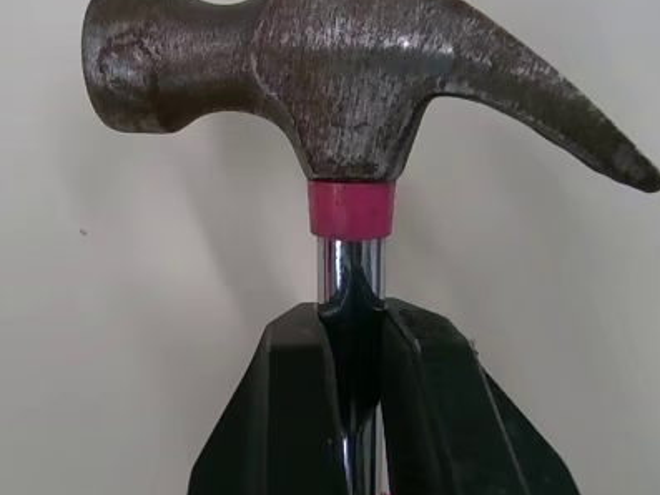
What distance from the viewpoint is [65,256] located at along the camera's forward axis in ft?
0.432

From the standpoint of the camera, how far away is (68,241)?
132 mm

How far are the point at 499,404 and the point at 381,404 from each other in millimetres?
22

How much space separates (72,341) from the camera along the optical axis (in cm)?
13.2

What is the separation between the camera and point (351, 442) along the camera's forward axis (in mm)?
96

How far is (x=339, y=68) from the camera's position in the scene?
3.45 inches

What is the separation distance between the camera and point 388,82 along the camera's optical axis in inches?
3.46

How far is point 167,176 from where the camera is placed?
0.434 ft

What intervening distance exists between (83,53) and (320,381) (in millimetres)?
57

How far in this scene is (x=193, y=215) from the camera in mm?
133

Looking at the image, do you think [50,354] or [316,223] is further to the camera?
[50,354]

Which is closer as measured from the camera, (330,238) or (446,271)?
(330,238)

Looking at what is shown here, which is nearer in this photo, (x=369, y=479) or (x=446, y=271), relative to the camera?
(x=369, y=479)

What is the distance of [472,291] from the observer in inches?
5.11

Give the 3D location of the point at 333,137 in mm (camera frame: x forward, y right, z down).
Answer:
(90, 0, -15)

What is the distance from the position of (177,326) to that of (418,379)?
7.1 cm

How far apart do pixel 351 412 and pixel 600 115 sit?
53 mm

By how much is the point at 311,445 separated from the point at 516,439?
0.022 meters

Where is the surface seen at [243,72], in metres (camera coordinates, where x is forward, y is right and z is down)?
(0.089, -0.012, -0.024)

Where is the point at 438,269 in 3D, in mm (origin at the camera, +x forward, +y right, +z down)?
(131, 21, 5)

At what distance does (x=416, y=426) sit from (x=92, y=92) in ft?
0.209
